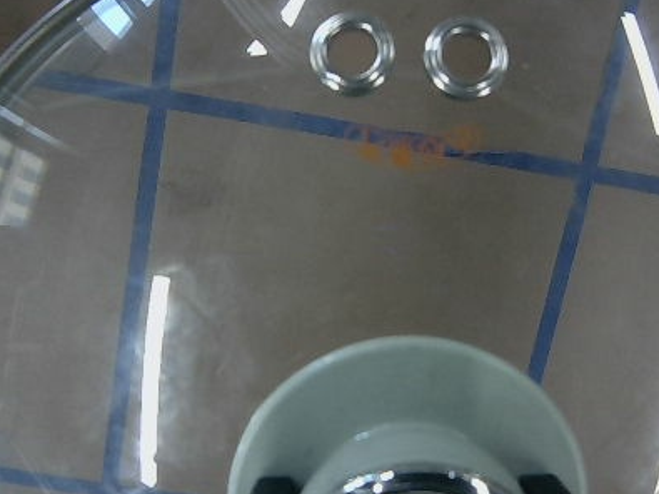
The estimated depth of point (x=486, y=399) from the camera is 4.7 inches.
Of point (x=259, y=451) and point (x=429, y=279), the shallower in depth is point (x=259, y=451).
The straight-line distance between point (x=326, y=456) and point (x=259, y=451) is 0.7 inches.
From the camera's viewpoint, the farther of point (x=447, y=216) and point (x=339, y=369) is point (x=447, y=216).
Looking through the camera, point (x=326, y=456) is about 5.5 inches away.
